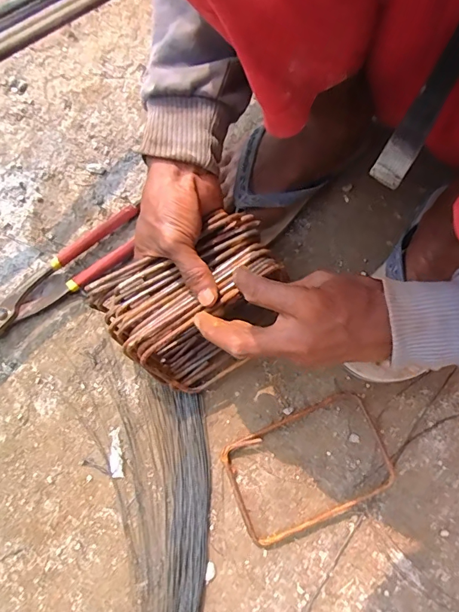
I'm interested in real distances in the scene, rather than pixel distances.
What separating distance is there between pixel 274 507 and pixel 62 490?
207mm

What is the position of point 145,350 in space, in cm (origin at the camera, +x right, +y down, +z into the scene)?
(-7.1, 3.8, 36.5)

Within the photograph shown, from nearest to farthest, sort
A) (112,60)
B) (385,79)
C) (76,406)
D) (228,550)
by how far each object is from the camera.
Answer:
(385,79)
(228,550)
(76,406)
(112,60)

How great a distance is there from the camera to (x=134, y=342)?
359 millimetres

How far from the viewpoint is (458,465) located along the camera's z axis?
417 mm

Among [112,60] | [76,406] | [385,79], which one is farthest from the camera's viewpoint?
[112,60]

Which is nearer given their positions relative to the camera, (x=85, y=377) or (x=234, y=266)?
(x=234, y=266)

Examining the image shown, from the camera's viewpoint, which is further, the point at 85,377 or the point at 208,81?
the point at 85,377

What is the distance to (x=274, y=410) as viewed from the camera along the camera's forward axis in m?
0.437

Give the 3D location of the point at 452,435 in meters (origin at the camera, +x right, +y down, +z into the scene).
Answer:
(0.220, 0.128, 0.425)

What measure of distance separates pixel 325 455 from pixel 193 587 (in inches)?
6.58

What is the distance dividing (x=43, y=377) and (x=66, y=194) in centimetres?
21.5

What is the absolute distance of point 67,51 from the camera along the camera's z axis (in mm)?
564

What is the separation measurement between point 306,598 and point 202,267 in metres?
0.309

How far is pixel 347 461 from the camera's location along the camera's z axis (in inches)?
16.48

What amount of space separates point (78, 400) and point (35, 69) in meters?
0.428

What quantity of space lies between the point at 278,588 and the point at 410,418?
0.664 ft

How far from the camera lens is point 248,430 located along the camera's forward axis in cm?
43.1

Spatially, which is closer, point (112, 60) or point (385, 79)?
point (385, 79)

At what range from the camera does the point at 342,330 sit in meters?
0.298

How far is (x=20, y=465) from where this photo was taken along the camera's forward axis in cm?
42.7

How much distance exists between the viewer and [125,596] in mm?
389

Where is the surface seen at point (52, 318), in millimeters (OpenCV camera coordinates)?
(-192, 14, 467)
